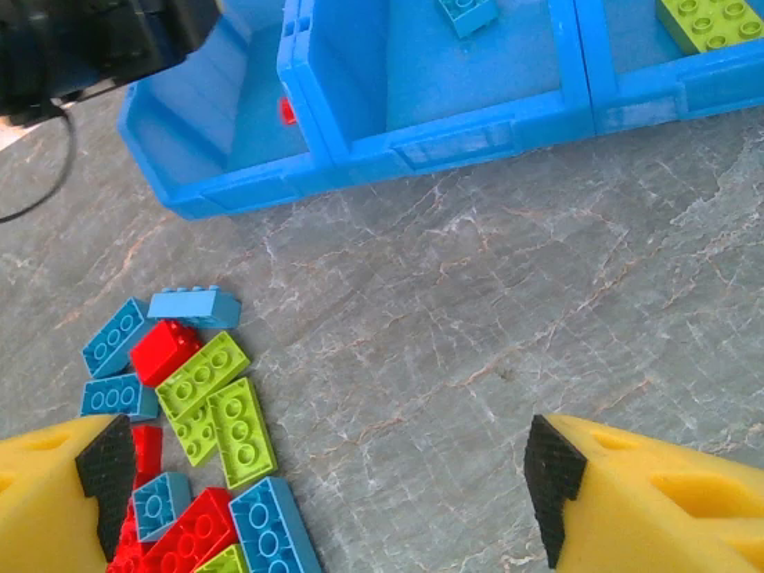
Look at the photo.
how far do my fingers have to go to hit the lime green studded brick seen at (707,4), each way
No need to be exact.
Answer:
Estimate: 217mm right, 58mm up and 264mm forward.
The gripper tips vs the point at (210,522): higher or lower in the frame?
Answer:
In the frame, the gripper tips appear higher than the point at (210,522).
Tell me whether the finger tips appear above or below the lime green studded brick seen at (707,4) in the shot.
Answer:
In the shot, the finger tips are below the lime green studded brick seen at (707,4).
